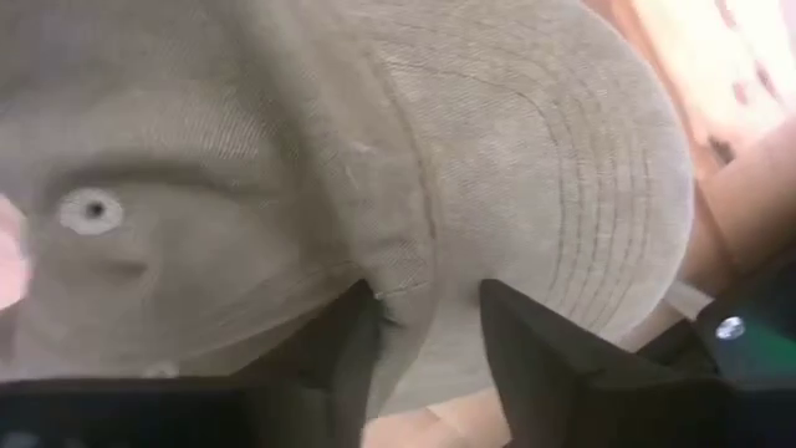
Aligning the TCP with the stitched brim located at (585, 174) requires a shift to the right.
The along-axis distance from the fingertips to the stitched brim located at (585, 174) works out to 30 mm.
